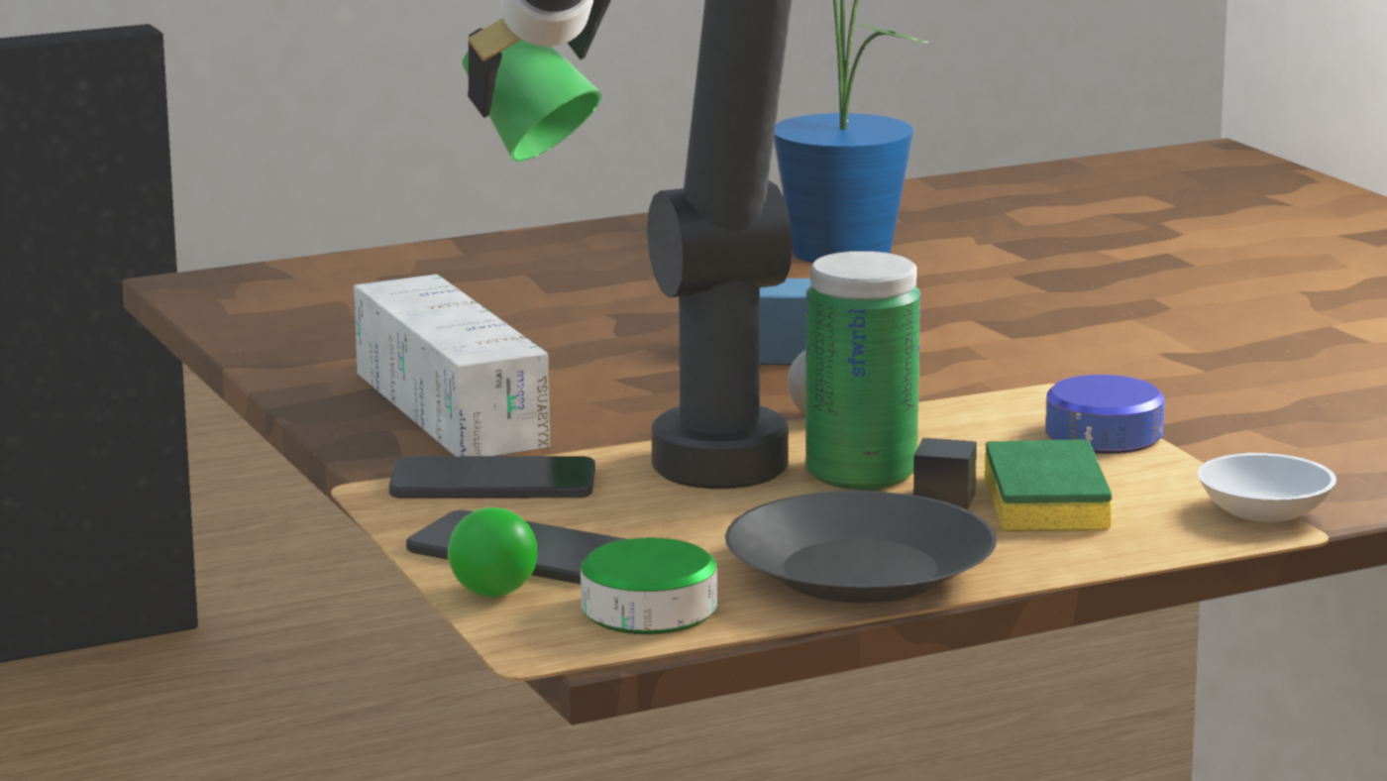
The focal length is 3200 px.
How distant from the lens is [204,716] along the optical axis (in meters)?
3.79

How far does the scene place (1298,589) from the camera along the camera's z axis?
3.20 m

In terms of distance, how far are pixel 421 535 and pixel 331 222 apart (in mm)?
3295

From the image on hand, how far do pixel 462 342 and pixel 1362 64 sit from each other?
3.501 feet

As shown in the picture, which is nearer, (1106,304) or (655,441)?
(655,441)

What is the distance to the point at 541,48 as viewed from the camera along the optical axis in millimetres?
2599

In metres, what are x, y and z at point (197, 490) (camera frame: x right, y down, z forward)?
(-0.703, 0.141, 4.537)

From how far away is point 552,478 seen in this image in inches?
87.56

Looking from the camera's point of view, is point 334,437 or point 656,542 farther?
point 334,437

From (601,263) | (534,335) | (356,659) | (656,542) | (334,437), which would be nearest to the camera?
(656,542)

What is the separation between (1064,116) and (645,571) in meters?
2.96

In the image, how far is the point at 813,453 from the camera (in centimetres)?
222.8

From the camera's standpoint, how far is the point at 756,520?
6.909 feet

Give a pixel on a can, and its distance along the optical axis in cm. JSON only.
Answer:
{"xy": [649, 586], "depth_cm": 196.3}

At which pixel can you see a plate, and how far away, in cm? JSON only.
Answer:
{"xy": [860, 543], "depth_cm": 211.1}

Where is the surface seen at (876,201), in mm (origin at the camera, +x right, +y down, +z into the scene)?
(157, -162, 2748)

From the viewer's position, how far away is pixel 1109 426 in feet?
7.47

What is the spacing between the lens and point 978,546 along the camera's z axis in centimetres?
206.3

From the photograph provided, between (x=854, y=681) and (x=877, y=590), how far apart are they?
1.90m
